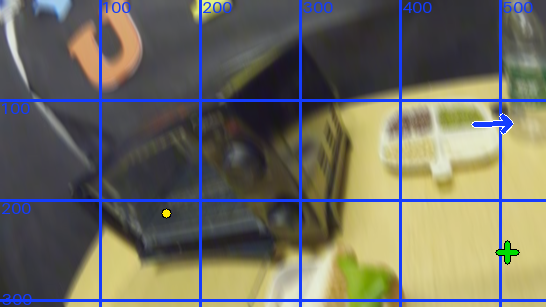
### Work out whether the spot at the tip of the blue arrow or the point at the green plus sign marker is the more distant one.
The spot at the tip of the blue arrow, it's more distant.

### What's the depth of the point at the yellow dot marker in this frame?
The point at the yellow dot marker sits about 475 millimeters away.

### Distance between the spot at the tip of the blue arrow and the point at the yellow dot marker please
Looks like 539 millimeters.

